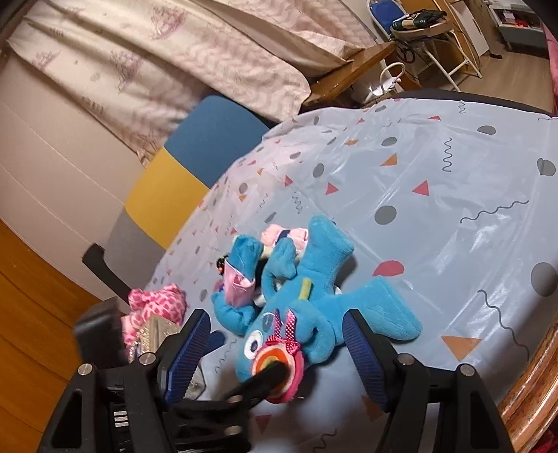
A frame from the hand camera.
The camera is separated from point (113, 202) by 1.135 m.
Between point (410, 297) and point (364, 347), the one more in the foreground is point (364, 347).
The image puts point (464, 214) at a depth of 0.183 m.
